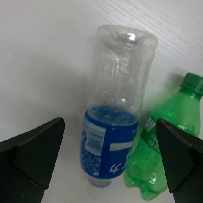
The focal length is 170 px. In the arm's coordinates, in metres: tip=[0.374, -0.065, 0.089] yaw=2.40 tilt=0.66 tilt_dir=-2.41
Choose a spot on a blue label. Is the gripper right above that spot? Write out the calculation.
Blue label: pixel (112, 127)
Going straight down, the gripper lands at: (108, 110)
Offset right in the picture: about 0.004 m
Offset up in the picture: about -0.011 m
Picture right, in the arm's axes = (cos(yaw), sin(yaw)) = (cos(2.40), sin(2.40)) = (-0.737, 0.675)
Picture up, in the arm's axes = (-sin(yaw), cos(yaw)) = (-0.675, -0.737)
Move = offset right * picture right + offset up * picture up = 0.004 * (-0.737, 0.675) + (-0.011) * (-0.675, -0.737) = (0.004, 0.011) m
Target = tip + move = (0.374, -0.065) + (0.004, 0.011) = (0.378, -0.054) m
Length of the move = sqrt(0.004^2 + 0.011^2) = 0.012 m
Lined up (within 0.02 m)? 0.012 < 0.02, so yes
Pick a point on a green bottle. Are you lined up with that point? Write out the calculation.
Green bottle: pixel (177, 111)
Going straight down, the gripper lands at: (108, 110)
Offset right in the picture: about 0.076 m
Offset up in the picture: about 0.001 m
Picture right, in the arm's axes = (cos(yaw), sin(yaw)) = (cos(2.40), sin(2.40)) = (-0.737, 0.675)
Picture up, in the arm's axes = (-sin(yaw), cos(yaw)) = (-0.675, -0.737)
Move = offset right * picture right + offset up * picture up = 0.076 * (-0.737, 0.675) + 0.001 * (-0.675, -0.737) = (-0.057, 0.051) m
Target = tip + move = (0.374, -0.065) + (-0.057, 0.051) = (0.317, -0.014) m
Length of the move = sqrt((-0.057)^2 + 0.051^2) = 0.076 m
Lined up (within 0.02 m)? 0.076 >= 0.02, so no
